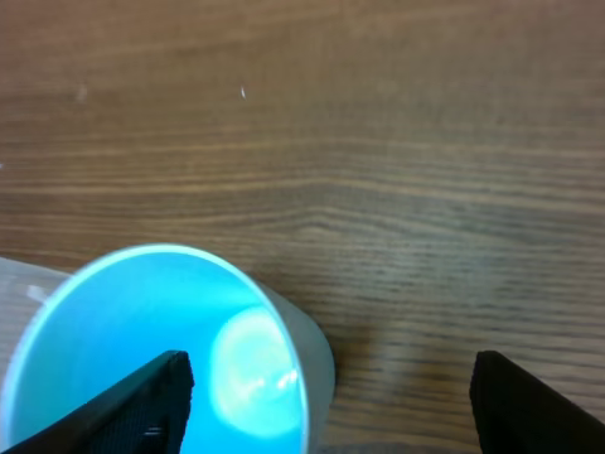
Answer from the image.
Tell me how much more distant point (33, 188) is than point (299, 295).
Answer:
53 mm.
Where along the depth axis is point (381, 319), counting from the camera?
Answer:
163 mm.
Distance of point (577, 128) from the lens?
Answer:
160 mm.
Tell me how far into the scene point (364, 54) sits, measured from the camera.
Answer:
193 mm.
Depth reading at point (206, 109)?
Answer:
210 mm.
